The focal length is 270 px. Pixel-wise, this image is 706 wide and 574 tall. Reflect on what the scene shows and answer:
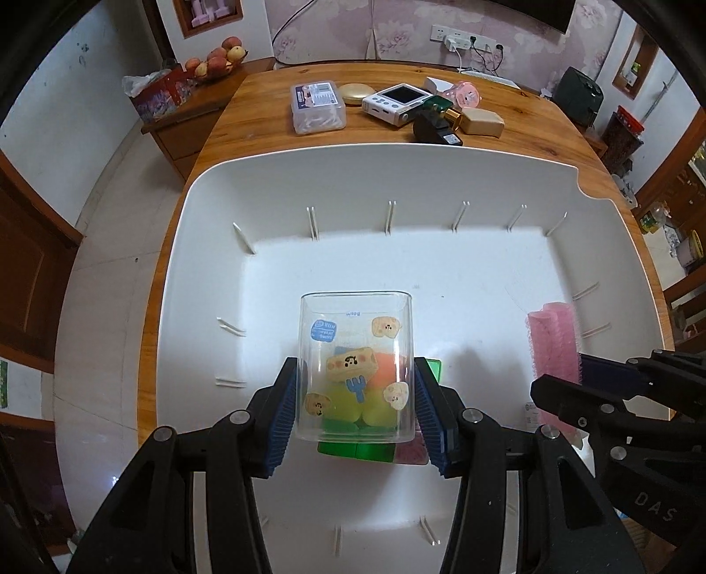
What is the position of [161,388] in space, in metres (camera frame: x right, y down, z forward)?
(-0.087, 0.042, 0.094)

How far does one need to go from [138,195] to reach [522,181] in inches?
69.80

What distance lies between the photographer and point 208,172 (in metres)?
0.135

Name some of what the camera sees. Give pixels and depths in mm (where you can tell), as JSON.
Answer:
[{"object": "wooden table", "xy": [521, 141], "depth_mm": 282}, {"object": "clear cup", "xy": [356, 371]}, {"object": "big white bin", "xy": [212, 247], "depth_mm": 156}]

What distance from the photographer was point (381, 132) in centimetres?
27.1

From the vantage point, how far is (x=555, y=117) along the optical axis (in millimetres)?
335

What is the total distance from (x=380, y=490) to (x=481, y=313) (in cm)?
15.0

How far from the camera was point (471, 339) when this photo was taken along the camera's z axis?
186 millimetres

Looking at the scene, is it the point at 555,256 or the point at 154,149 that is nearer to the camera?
the point at 555,256

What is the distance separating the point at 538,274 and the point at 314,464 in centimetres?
23.9

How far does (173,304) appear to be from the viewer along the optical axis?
11.2cm

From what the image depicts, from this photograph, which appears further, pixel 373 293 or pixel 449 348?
pixel 449 348

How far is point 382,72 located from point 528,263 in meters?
0.391

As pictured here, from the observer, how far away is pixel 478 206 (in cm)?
19.2

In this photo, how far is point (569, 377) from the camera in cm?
10.0

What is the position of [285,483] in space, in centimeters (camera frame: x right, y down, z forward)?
(-4.7, 12.8, 14.9)

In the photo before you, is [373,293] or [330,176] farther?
[330,176]

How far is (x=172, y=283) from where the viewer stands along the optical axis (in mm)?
113
